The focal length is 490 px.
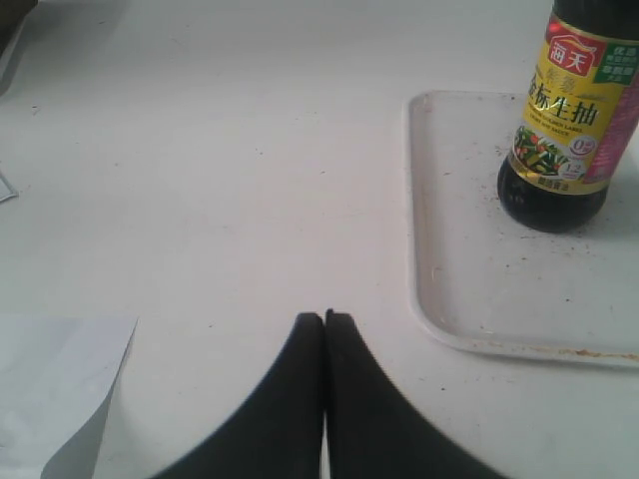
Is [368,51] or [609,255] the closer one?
[609,255]

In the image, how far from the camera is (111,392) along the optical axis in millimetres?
246

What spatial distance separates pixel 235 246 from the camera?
0.317 metres

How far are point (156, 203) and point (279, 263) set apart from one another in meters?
0.107

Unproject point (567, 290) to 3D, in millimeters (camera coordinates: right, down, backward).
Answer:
(146, 43, -290)

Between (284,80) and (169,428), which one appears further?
(284,80)

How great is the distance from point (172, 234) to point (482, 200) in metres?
0.215

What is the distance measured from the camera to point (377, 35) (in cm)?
54.2

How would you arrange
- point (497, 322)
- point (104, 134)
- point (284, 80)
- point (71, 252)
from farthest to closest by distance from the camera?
point (284, 80) → point (104, 134) → point (71, 252) → point (497, 322)

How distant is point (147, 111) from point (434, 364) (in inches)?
12.92

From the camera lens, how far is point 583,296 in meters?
0.287

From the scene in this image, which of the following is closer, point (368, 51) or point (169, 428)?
point (169, 428)

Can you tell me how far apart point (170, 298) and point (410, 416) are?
23.7 cm

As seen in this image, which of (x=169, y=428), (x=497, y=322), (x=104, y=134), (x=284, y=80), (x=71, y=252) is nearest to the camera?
(x=169, y=428)

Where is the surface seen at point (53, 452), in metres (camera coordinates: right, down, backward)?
(-0.121, 0.107, -0.226)

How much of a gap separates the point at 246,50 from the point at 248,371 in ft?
1.223

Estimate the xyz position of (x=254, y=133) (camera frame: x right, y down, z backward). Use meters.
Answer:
(-0.054, -0.071, -0.414)

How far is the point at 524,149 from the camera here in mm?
298

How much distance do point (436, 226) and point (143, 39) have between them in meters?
0.395

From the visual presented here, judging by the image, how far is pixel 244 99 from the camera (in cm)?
45.4

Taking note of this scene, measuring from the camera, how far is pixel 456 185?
0.360 metres

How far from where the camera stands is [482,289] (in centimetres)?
29.1

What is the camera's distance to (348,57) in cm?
50.9
